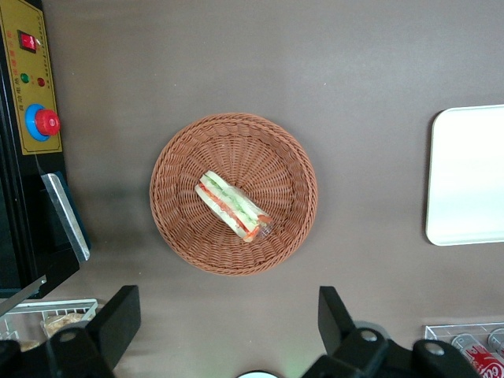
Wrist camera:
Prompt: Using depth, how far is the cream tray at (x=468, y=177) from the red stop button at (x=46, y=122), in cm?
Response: 74.7 cm

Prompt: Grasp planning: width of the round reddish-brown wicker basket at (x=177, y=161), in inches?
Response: 11.5 in

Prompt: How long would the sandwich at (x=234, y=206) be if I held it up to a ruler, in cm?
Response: 16.6 cm

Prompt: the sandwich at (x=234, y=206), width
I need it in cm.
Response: 5.4 cm

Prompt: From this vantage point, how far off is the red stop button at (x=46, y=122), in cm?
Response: 47.8 cm

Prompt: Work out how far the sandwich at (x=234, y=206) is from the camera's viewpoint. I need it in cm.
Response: 49.7 cm

